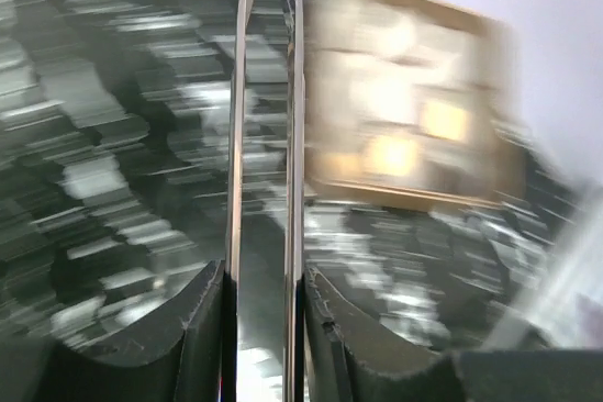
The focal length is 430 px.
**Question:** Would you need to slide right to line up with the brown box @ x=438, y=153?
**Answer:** Yes.

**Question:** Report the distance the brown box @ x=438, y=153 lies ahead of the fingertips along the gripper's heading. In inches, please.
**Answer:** ~9.3 in.

